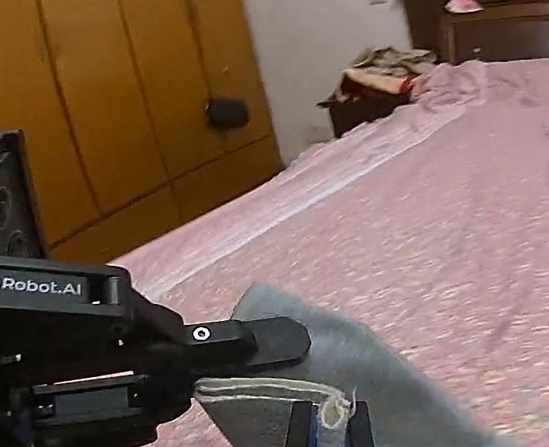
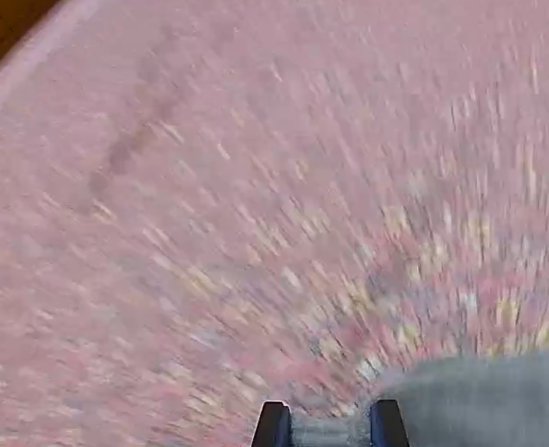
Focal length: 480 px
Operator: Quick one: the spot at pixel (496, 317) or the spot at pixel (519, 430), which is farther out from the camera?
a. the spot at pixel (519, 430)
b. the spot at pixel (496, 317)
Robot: b
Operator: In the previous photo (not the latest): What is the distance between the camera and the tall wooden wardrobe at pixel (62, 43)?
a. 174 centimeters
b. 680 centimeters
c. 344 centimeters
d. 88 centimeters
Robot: a
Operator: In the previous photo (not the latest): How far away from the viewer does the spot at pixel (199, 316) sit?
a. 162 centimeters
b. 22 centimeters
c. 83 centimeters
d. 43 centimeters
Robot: d
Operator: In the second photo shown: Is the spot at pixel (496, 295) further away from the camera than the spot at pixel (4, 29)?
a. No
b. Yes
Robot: a
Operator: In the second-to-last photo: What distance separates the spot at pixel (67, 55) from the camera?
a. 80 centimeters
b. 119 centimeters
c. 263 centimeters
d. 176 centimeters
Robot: d
